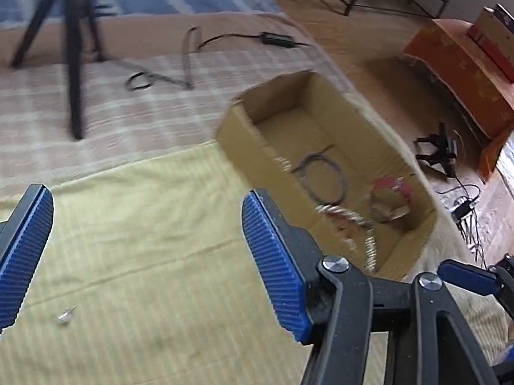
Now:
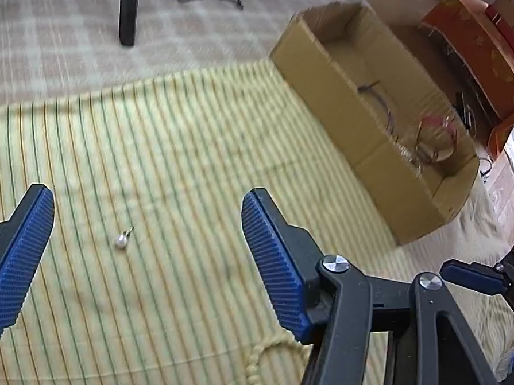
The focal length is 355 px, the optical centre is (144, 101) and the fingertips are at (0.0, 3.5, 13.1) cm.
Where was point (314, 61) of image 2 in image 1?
[249, 145]
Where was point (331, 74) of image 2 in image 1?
[264, 158]
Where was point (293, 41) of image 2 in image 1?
[231, 125]
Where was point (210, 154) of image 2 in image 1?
[146, 241]
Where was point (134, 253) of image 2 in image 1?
[75, 329]
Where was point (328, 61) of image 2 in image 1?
[260, 145]
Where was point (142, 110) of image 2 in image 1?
[84, 203]
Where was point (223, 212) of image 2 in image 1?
[156, 292]
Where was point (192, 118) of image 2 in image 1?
[130, 208]
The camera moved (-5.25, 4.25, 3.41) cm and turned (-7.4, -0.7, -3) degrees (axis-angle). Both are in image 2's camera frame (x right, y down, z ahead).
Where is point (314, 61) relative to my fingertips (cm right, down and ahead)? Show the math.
In image 1: (249, 145)
Lens distortion: too large to triangulate
Depth ≈ 30.6 cm
Right of the camera ≈ 16.0 cm
Down from the camera ≈ -3.8 cm
From the fingertips = (right, down, depth) - fingertips = (16.0, -3.8, 30.6) - (0.0, 3.5, 13.1) = (16.0, -7.3, 17.5) cm
Would closing now pinch that exact spot? no
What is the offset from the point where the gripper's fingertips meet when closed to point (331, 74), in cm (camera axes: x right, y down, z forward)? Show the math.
In image 1: (264, 158)
Lens distortion: too large to triangulate
Depth ≈ 29.2 cm
Right of the camera ≈ 17.0 cm
Down from the camera ≈ -2.4 cm
From the fingertips = (right, down, depth) - fingertips = (17.0, -2.4, 29.2) - (0.0, 3.5, 13.1) = (17.0, -5.9, 16.1) cm
Would closing now pinch that exact spot? no
